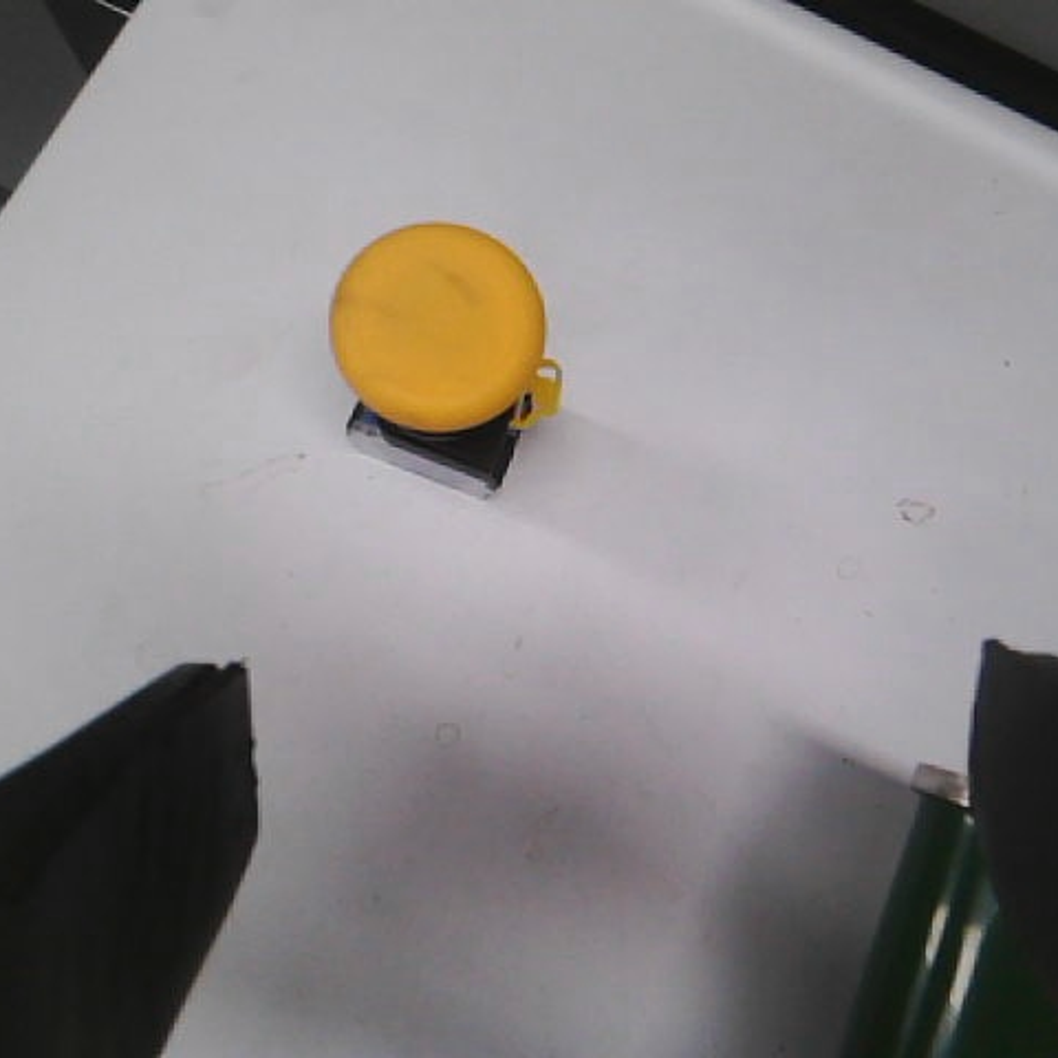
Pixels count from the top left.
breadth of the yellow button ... 3.7 centimeters
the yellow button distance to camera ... 19.2 centimeters
